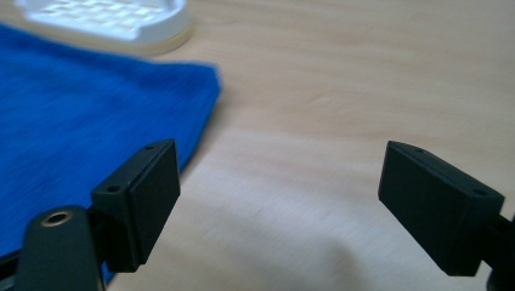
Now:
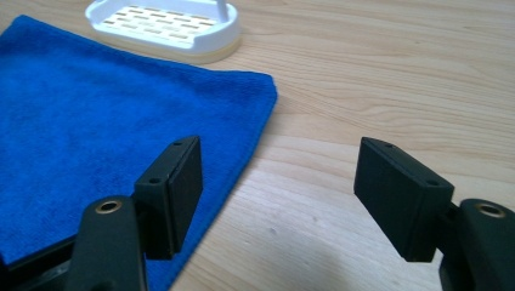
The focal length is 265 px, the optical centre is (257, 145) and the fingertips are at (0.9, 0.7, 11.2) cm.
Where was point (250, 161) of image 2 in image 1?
[194, 156]
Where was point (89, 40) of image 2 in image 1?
[23, 30]
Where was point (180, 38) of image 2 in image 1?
[126, 28]
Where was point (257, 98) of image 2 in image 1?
[199, 91]
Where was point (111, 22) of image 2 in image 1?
[49, 11]
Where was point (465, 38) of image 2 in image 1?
[413, 27]
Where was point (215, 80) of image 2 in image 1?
[156, 73]
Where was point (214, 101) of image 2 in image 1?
[158, 95]
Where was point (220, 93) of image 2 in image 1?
[161, 87]
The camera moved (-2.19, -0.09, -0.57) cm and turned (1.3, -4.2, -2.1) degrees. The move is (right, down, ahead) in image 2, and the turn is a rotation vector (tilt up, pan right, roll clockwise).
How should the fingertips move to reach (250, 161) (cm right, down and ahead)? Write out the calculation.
Match in image 1: (194, 156)
Lens distortion: small
Corrected for the turn = (194, 156) rotated by (-1.3, 4.2, 2.1) degrees = (214, 160)
Shift in x = 214 − 250 = -36 px
Pixels from centre = 214 − 257 = -43 px
Depth = (focal length × move right − pixels from centre × move ahead) ÷ shift = (265 × (-2.19) − (-43) × (-0.57)) ÷ (-36) = (-580.35 − 24.51) ÷ (-36) = -604.86 ÷ (-36) = 16.8 cm
Right of the camera = (x − centre x) × depth ÷ focal length = (250 − 257) × 16.8 ÷ 265 = -0.4 cm
Down from the camera = (y − centre y) × depth ÷ focal length = (161 − 145) × 16.8 ÷ 265 = 1.0 cm
From the fingertips = (right, down, depth) − fingertips = (-0.4, 1.0, 16.8) − (0.9, 0.7, 11.2) = (-1.3, 0.3, 5.6) cm
Is that point where the fingertips would close? no
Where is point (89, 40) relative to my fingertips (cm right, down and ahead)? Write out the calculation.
Match in image 1: (23, 30)
Lens distortion: small
Corrected for the turn = (23, 30) rotated by (-1.3, 4.2, 2.1) degrees = (61, 36)
Shift in x = 61 − 89 = -28 px
Pixels from centre = 61 − 257 = -196 px
Depth = (focal length × move right − pixels from centre × move ahead) ÷ shift = (265 × (-2.19) − (-196) × (-0.57)) ÷ (-28) = (-580.35 − 111.72) ÷ (-28) = -692.07 ÷ (-28) = 24.7 cm
Right of the camera ≈ -15.8 cm
Down from the camera ≈ -9.9 cm
From the fingertips = (right, down, depth) − fingertips = (-15.8, -9.9, 24.7) − (0.9, 0.7, 11.2) = (-16.7, -10.6, 13.5) cm
Is that point where the fingertips would close? no
